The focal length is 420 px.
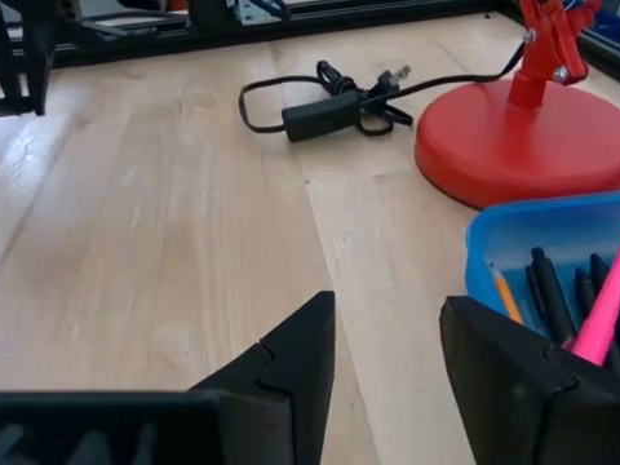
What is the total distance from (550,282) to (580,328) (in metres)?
0.03

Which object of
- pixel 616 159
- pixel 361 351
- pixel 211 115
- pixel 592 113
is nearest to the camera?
pixel 361 351

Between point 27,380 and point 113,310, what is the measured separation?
0.151 feet

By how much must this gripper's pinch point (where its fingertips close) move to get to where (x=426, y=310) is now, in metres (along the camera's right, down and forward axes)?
(0.039, 0.020, 0.097)

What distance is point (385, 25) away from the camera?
1.705ft

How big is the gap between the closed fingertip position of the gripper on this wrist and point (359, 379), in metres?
0.09

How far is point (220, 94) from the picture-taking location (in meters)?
0.41

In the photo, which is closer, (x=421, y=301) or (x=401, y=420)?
(x=401, y=420)

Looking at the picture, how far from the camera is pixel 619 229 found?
0.660ft

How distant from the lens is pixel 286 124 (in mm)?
318

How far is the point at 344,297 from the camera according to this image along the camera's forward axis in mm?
217

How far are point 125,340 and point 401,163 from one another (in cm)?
20.6

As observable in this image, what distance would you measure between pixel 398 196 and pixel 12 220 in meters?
0.26

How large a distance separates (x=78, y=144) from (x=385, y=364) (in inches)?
12.58

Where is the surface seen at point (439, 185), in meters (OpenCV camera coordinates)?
(0.085, -0.031, 0.268)

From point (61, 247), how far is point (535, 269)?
0.28 meters

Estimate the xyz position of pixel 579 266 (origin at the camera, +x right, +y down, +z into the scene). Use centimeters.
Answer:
(14.1, 1.8, 20.6)

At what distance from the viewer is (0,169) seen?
0.35m

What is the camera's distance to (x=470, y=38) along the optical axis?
1.517ft

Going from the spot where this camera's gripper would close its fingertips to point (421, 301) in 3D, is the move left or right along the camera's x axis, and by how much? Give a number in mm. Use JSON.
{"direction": "right", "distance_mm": 37}

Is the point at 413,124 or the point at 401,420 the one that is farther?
the point at 413,124

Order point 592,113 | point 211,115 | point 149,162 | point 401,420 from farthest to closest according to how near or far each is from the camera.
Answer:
1. point 211,115
2. point 149,162
3. point 592,113
4. point 401,420

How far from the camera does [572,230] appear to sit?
20.3 centimetres

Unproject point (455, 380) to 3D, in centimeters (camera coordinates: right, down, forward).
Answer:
(3.3, 3.3, 9.1)

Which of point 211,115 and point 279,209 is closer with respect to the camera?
point 279,209

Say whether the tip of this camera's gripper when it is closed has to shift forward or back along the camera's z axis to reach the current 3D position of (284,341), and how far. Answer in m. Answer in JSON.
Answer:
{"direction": "back", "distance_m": 0.032}

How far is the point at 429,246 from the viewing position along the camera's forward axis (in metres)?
0.24
